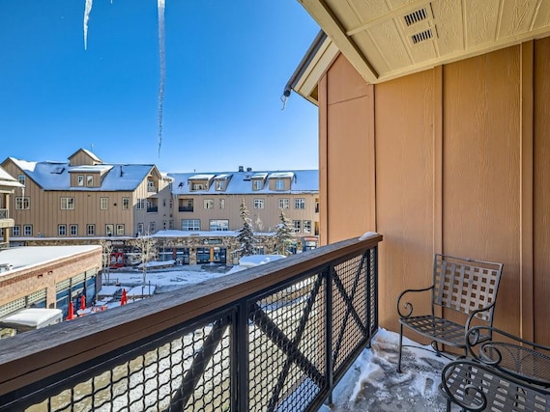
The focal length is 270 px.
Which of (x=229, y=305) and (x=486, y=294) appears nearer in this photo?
(x=229, y=305)

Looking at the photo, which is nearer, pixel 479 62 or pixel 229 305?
pixel 229 305

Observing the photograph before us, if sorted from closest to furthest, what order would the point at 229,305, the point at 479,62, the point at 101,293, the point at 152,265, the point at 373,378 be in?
the point at 229,305, the point at 373,378, the point at 479,62, the point at 101,293, the point at 152,265

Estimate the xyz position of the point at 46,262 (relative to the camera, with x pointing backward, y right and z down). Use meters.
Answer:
(-8.69, -7.27, 1.82)

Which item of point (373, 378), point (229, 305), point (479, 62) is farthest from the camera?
point (479, 62)

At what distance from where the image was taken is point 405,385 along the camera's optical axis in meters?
1.92

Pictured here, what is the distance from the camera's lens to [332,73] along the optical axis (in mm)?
3324

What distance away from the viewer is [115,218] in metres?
17.3

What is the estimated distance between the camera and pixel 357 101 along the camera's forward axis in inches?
122

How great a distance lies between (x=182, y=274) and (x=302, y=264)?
49.2 feet

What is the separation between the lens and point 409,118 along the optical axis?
2687 millimetres

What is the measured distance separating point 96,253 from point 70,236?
7.34 m

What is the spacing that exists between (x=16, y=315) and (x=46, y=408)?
30.7 ft

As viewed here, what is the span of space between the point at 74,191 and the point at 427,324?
20608 mm

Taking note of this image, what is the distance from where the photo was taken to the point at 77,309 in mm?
10305

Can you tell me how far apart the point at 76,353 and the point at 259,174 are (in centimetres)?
1946

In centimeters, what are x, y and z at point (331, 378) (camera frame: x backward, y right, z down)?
(-174, 36, 112)

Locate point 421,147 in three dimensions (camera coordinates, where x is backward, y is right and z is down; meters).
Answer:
(-2.62, 1.43, -0.57)

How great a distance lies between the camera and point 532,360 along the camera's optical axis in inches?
67.4

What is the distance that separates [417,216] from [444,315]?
93cm

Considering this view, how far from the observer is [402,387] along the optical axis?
1.90 meters

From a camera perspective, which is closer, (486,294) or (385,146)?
(486,294)

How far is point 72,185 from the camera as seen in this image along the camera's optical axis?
17.4 meters
